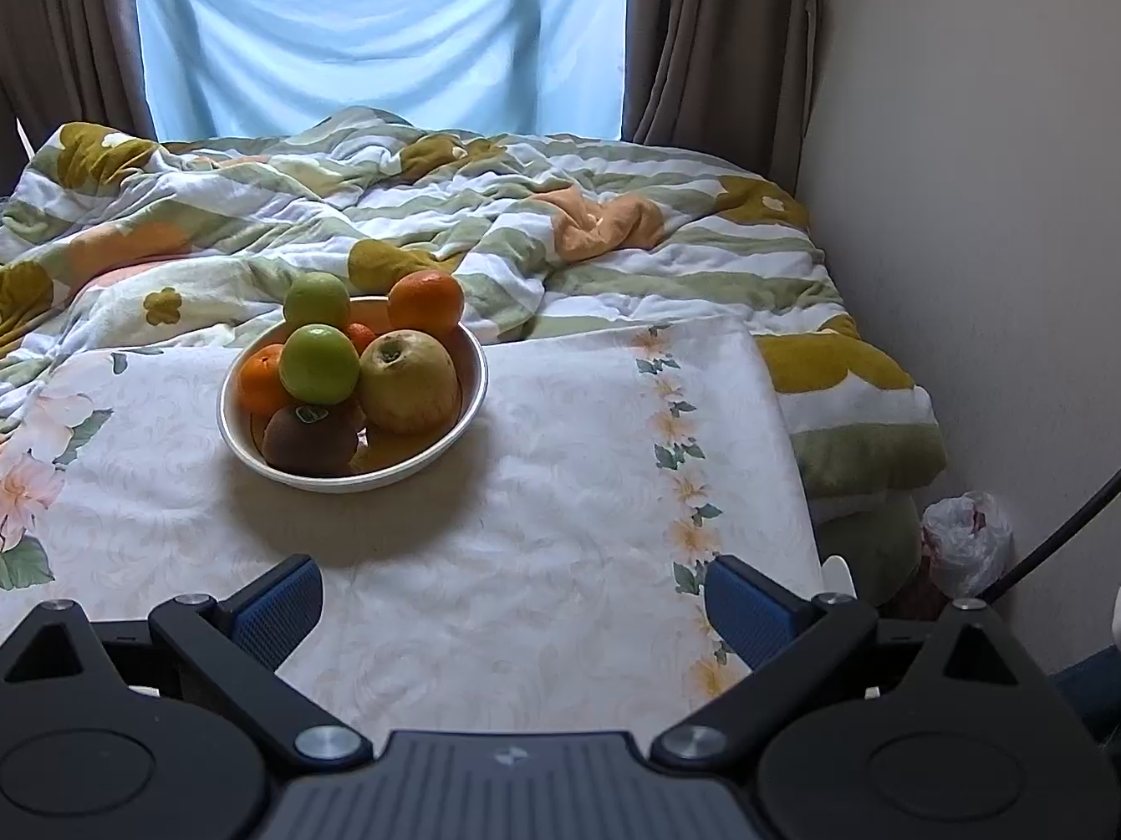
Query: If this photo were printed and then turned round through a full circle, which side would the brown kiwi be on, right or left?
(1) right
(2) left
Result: 2
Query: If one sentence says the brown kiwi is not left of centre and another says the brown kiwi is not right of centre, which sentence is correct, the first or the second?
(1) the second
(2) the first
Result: 1
